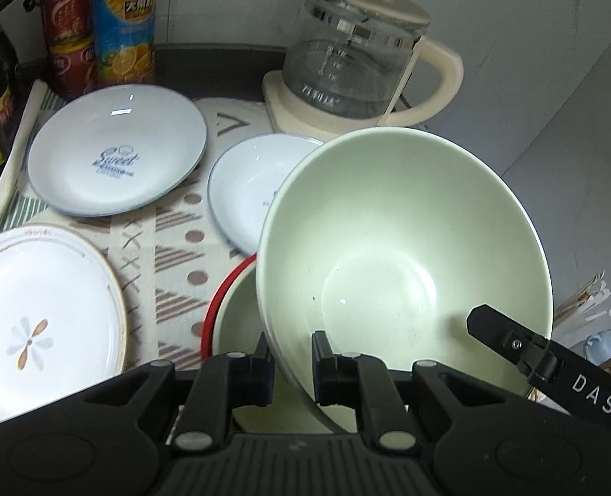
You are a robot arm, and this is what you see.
depth check: the spot at (297, 279) vs the spot at (320, 362), which is farther
Options: the spot at (320, 362) | the spot at (297, 279)
the spot at (297, 279)
Give me the depth of the spot at (312, 9).
Options: 0.179 m | 0.105 m | 0.308 m | 0.528 m
0.308 m
In this photo, does the spot at (247, 371) lie less than 0.05 m from the point the shot was taken from?
Options: No | Yes
No
Quick one: depth of the spot at (26, 150)?
Options: 0.507 m | 0.153 m | 0.278 m | 0.084 m
0.278 m
Is it more than 0.47 m from the camera to the spot at (243, 183)?
Options: No | Yes
No
How long would a straight line from the spot at (297, 279) to the spot at (243, 183) be?
Options: 0.202 m | 0.412 m | 0.099 m
0.202 m
depth of the spot at (415, 216)
Options: 0.110 m | 0.197 m | 0.629 m | 0.352 m
0.197 m
Measure how far the spot at (320, 362) and the spot at (247, 371) are from each other.
Options: 0.024 m | 0.058 m | 0.037 m
0.024 m
